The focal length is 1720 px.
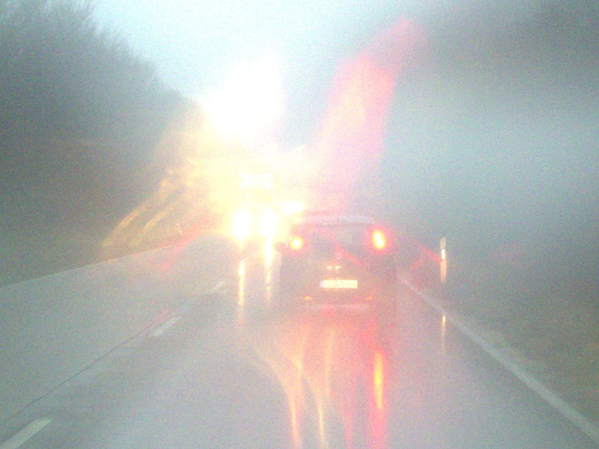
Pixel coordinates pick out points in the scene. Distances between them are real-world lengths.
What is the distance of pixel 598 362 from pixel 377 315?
7.03 m

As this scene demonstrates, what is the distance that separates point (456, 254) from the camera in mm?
34568

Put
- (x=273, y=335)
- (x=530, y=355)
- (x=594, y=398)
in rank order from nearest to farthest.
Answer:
(x=594, y=398) < (x=530, y=355) < (x=273, y=335)

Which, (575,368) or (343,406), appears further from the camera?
(343,406)

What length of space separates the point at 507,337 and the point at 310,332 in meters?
3.71

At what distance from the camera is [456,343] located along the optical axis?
34.5 m

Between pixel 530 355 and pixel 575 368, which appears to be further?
pixel 530 355

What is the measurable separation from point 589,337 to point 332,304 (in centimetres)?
447

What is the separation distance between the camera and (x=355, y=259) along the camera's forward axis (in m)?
23.3

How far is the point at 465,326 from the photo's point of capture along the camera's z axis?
34.6 meters

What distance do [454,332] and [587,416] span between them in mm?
21494

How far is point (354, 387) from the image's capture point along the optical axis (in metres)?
23.3

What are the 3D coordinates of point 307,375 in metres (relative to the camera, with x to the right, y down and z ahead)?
(0.11, 2.05, 23.42)

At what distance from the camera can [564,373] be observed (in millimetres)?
16240

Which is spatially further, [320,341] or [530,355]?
[320,341]

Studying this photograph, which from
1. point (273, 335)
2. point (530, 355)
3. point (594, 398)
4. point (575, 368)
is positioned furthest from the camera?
point (273, 335)

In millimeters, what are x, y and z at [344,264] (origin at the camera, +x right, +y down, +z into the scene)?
(604, 538, 23249)

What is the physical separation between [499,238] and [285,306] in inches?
471

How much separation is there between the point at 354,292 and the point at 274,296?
1.09 meters

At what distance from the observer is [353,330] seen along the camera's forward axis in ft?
76.2

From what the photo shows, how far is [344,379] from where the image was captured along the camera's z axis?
23216mm

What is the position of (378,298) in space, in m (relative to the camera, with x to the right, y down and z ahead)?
(1.07, 1.00, 23.28)

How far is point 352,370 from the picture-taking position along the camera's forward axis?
2327 cm
